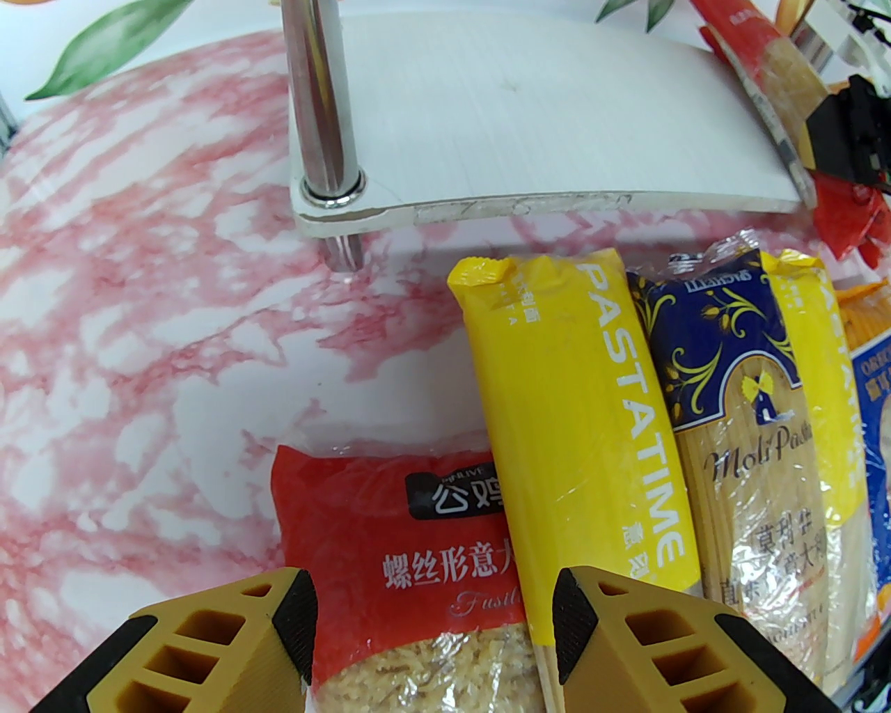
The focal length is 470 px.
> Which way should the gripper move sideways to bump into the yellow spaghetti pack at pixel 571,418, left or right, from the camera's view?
Right
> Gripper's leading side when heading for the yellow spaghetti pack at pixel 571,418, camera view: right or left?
Right
